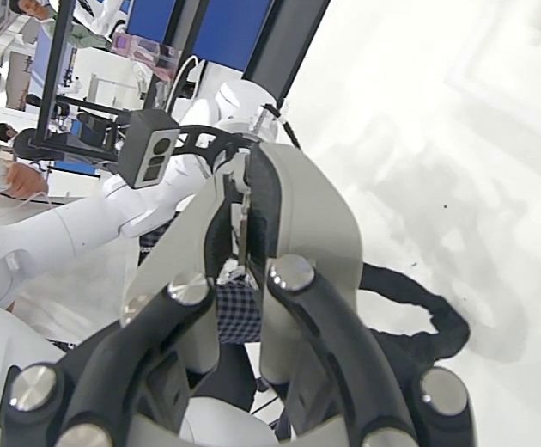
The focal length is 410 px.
| more distant: point (x=180, y=85) or point (x=59, y=24) | Point (x=180, y=85). |
| lens-to-point (x=129, y=352) distance | 7.5 centimeters. |
| point (x=313, y=404) camera distance | 8.5 centimeters. |
